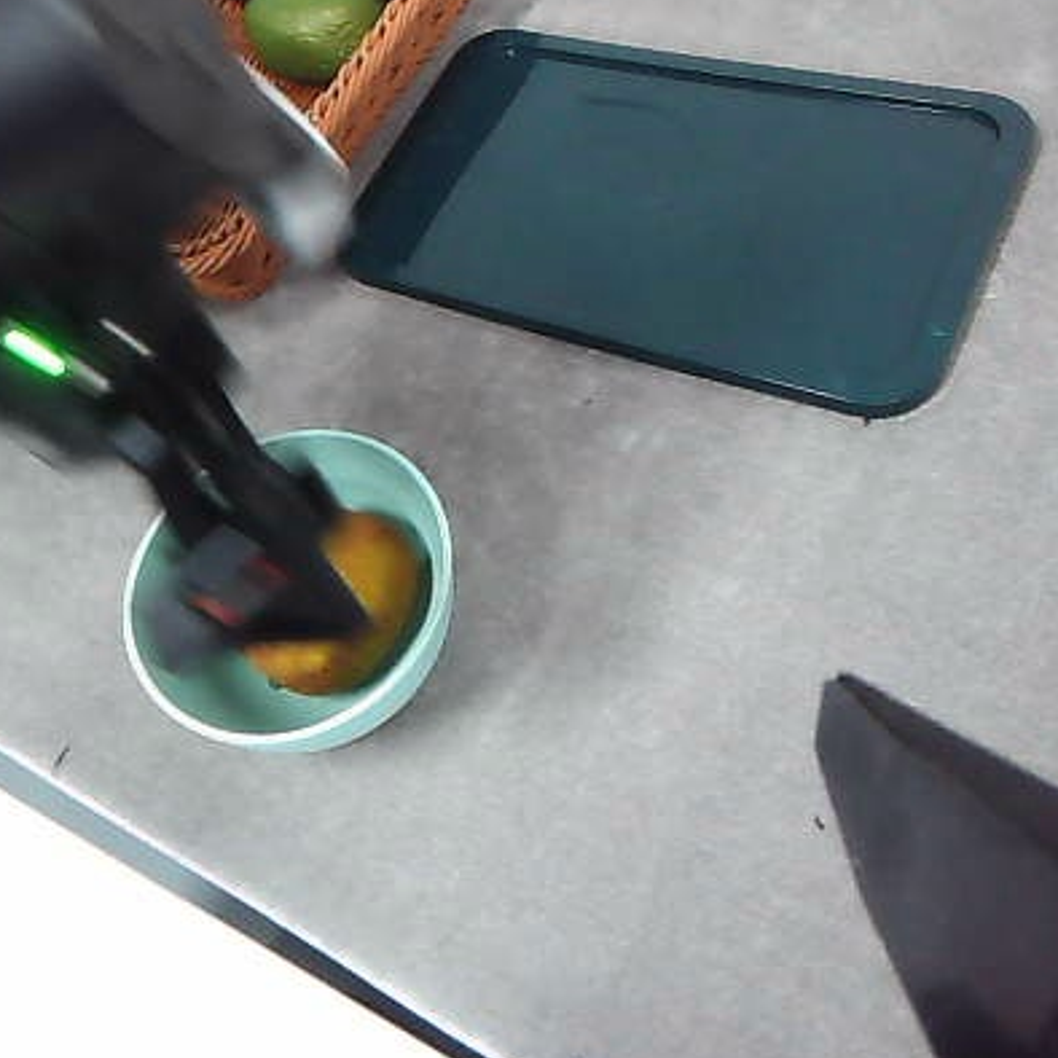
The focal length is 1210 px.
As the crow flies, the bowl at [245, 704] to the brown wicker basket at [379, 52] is 29.8 centimetres.
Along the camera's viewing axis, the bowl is 42.9 centimetres out.
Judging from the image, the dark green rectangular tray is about 27.0 centimetres long.
